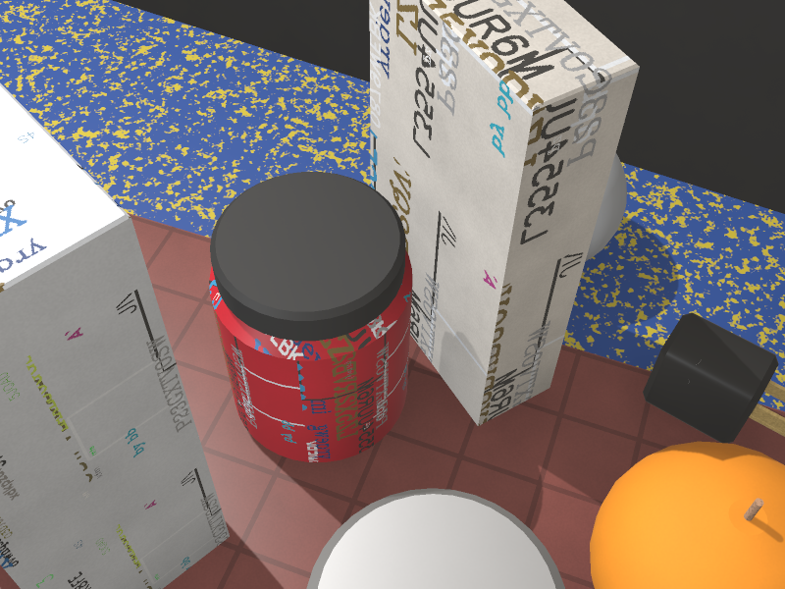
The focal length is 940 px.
How far off is the box @ (494, 177) from the charger @ (713, 380)?
[A] 268 mm
[B] 132 mm
[B]

Between the surface at (444, 355) and the jar @ (313, 313), what's the distance?
[A] 168 mm
[B] 99 mm
[C] 283 mm
[D] 478 mm
[B]

which one is more distant the jar @ (313, 313) or the charger @ (713, 380)
[A] the charger
[B] the jar
[A]

If I'm looking through this camera, how far away is the surface at (406, 523)?
[A] 314 mm
[B] 1349 mm
[C] 151 mm
[D] 651 mm
[A]

